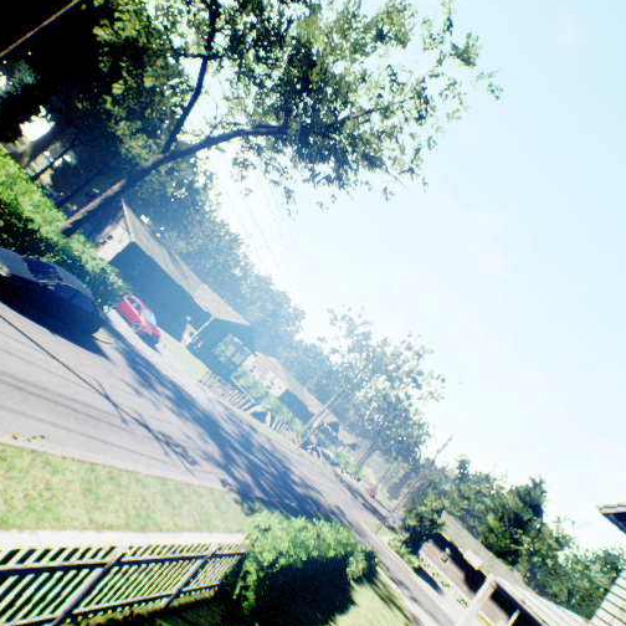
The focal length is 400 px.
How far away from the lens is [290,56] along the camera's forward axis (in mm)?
17943

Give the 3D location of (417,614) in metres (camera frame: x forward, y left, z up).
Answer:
(22.73, -6.04, -17.30)

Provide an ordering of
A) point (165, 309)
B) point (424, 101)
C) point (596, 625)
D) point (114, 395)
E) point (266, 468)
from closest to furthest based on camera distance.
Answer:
1. point (596, 625)
2. point (114, 395)
3. point (424, 101)
4. point (266, 468)
5. point (165, 309)

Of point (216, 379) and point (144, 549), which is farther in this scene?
point (216, 379)

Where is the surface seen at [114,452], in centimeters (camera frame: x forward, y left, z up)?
(1043, 515, -364)

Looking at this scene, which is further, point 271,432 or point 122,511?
point 271,432

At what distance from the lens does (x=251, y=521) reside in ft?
29.9

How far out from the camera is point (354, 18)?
17895 mm

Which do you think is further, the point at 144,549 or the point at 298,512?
the point at 298,512

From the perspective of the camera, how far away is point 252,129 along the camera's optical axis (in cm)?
2215

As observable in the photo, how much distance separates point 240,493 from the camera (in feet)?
50.4

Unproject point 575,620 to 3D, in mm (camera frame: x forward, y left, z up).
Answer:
(10264, -6863, -8026)

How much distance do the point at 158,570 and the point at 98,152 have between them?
282 feet

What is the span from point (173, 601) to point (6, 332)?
343 inches

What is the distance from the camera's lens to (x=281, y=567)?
28.7ft

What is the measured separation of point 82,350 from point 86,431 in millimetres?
6074

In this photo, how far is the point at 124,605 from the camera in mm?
6034

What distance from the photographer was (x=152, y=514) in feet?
29.7

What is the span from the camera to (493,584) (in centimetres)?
1428

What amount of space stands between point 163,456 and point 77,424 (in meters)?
3.39

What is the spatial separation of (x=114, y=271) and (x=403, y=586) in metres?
27.0

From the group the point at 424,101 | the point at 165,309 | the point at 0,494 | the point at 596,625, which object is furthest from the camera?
the point at 165,309

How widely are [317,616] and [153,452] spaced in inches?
272
